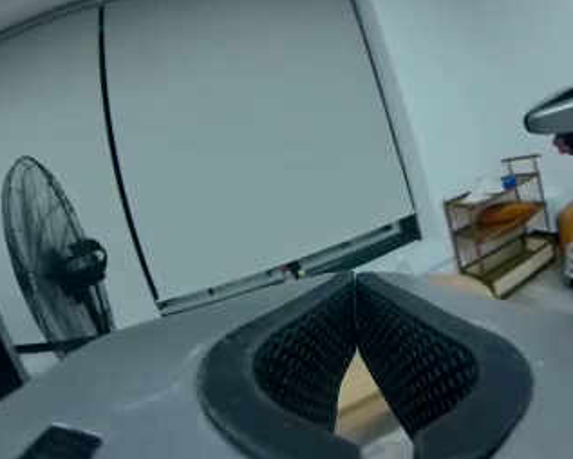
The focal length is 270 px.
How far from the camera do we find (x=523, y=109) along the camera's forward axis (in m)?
1.437

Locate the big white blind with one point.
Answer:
(243, 132)

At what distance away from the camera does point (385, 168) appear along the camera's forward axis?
1.717 m

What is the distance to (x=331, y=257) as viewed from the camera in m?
1.988

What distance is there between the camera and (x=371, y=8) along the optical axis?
1.318 metres

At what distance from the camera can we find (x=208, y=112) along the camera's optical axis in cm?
152.1

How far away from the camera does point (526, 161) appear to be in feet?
4.717

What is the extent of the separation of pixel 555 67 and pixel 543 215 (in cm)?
113.5

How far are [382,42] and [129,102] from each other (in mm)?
1632

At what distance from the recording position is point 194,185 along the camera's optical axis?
159.5 cm

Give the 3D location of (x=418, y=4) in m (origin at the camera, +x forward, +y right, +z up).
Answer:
(1.309, 0.881, 1.533)

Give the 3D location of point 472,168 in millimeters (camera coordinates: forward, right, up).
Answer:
(1583, 1274, 354)

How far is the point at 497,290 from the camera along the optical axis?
4.689 feet

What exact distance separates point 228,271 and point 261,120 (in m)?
0.923

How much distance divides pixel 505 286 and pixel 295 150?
1.576 metres
